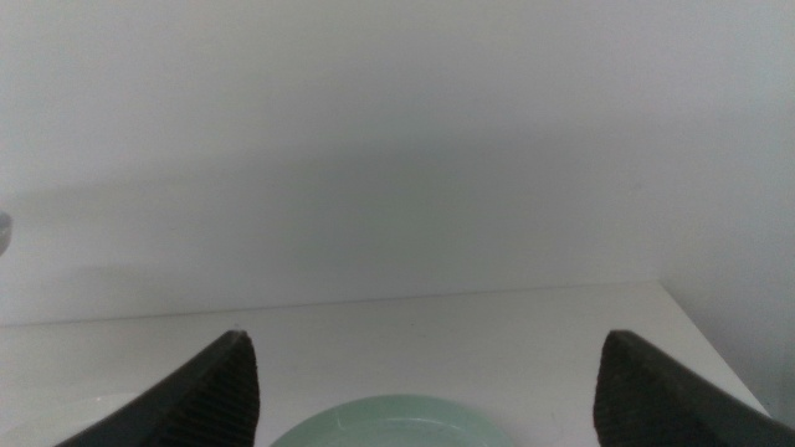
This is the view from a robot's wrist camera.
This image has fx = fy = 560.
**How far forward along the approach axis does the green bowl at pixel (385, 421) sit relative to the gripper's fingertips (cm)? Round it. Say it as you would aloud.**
twenty-six centimetres

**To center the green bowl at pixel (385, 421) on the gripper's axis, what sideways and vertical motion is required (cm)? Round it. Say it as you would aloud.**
left: one centimetre; down: twenty-two centimetres

